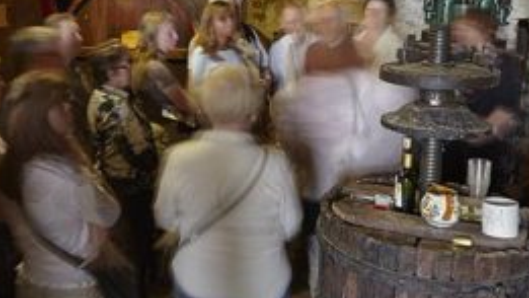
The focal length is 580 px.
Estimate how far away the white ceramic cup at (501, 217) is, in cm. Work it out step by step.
Edge pixels: (501, 196), (501, 239)
Real span ≈ 17.1 cm
Span in pixels = 239 - 196 = 43 px
Depth = focal length · real span / span in pixels = 580 · 17.1 / 43 = 230.7 cm
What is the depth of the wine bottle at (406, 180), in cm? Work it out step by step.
Edge pixels: (409, 137), (405, 212)
Real span ≈ 34.3 cm
Span in pixels = √((409 - 405)² + (212 - 137)²) = 75 px
Depth = focal length · real span / span in pixels = 580 · 34.3 / 75 = 265.3 cm
